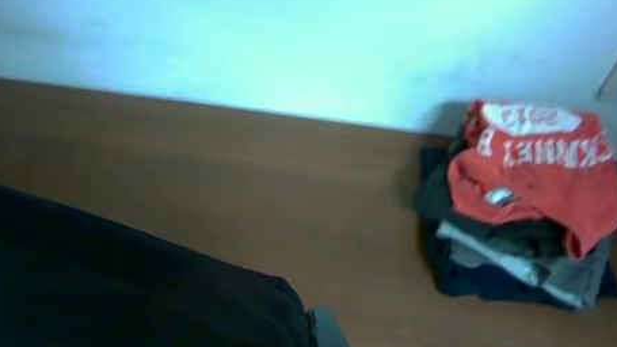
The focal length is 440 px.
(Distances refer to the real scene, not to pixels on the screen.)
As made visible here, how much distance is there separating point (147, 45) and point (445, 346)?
713 mm

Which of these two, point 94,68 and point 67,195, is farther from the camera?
point 94,68

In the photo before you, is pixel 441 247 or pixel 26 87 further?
pixel 26 87

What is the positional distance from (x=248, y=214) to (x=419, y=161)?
320 mm

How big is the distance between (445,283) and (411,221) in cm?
12.5

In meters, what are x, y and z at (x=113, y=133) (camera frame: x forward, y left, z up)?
(0.845, 0.382, 0.079)

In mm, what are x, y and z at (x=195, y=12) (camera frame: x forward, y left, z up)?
(740, 192, 275)

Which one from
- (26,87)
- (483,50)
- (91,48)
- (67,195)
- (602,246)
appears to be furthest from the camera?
(26,87)

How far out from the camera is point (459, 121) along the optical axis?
81.6 cm

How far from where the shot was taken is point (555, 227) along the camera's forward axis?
1.961 ft

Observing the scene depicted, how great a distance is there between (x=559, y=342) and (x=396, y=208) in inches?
11.38

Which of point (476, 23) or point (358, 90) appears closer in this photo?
point (476, 23)

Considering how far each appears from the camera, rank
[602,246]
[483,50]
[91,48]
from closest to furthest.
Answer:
[602,246] < [483,50] < [91,48]

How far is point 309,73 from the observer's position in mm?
797

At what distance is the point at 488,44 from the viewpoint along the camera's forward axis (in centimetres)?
68.4

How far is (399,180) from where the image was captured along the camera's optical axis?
2.537 ft

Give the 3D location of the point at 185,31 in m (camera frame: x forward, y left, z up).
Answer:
(0.775, 0.221, 0.254)

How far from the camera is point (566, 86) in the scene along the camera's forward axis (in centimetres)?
71.7

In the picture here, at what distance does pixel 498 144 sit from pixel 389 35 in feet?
0.779

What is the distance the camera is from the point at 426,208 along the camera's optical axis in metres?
0.659

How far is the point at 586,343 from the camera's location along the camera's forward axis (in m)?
0.598

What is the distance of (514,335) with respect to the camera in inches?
23.77

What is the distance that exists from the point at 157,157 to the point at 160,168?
2.9cm
